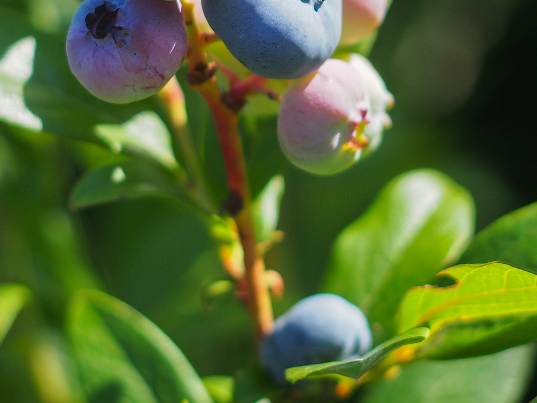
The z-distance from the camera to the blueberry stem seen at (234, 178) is 5.3 in.
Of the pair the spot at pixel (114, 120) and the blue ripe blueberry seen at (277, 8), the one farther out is the spot at pixel (114, 120).
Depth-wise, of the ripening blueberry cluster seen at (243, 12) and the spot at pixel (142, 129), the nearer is the ripening blueberry cluster seen at (243, 12).
